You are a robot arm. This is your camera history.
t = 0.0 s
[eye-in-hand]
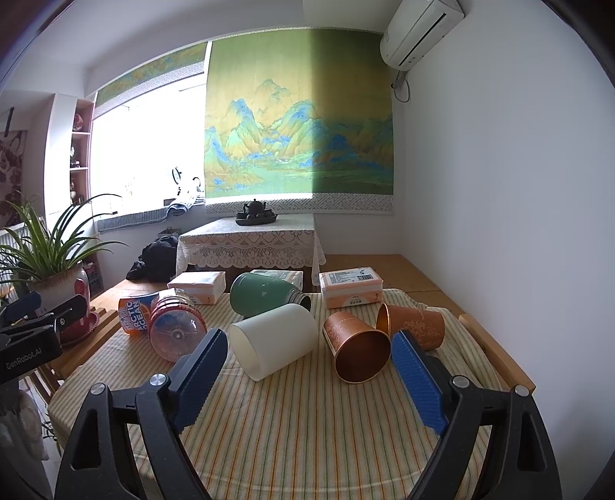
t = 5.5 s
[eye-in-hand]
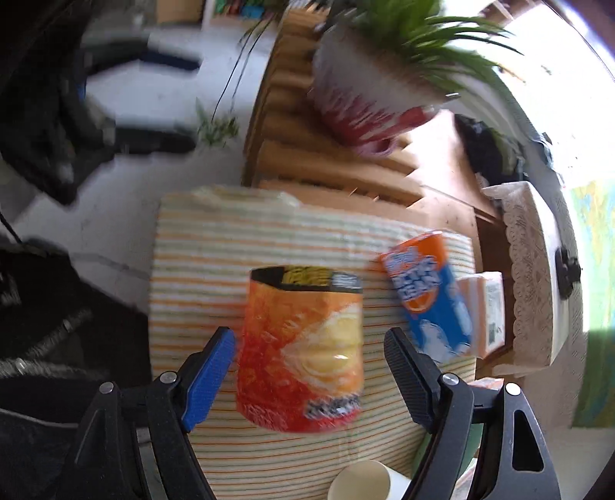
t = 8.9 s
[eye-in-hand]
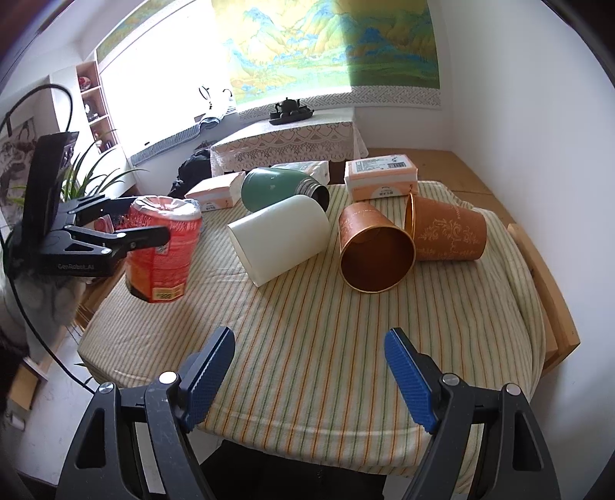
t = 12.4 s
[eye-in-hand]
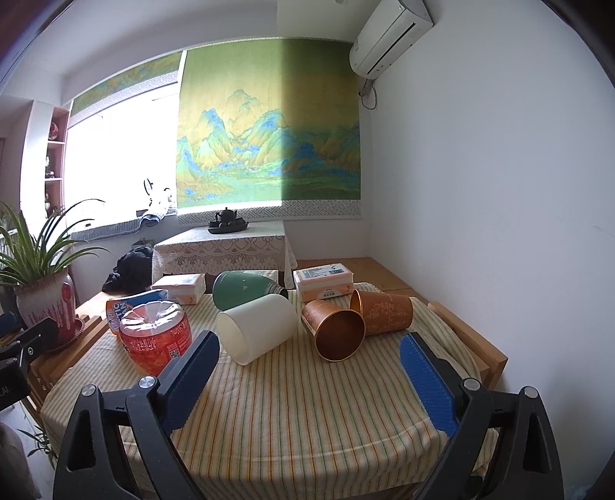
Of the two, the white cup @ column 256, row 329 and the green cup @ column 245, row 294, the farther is the green cup.
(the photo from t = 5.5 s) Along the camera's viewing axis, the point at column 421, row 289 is 0.20 metres out.
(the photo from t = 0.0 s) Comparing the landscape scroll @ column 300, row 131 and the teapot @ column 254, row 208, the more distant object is the landscape scroll.
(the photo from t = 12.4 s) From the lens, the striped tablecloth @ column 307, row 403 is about 0.23 metres away.
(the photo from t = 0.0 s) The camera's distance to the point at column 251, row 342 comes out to 0.24 metres.
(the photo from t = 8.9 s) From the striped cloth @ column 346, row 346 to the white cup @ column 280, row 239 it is 0.12 metres.
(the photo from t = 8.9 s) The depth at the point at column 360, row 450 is 0.13 metres.
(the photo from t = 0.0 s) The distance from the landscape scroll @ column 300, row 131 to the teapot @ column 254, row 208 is 0.73 metres.
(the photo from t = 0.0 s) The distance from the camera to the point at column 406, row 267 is 1.55 metres.
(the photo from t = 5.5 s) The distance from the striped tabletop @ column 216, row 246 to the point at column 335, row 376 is 0.14 metres.
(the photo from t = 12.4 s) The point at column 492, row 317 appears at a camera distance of 0.69 metres.
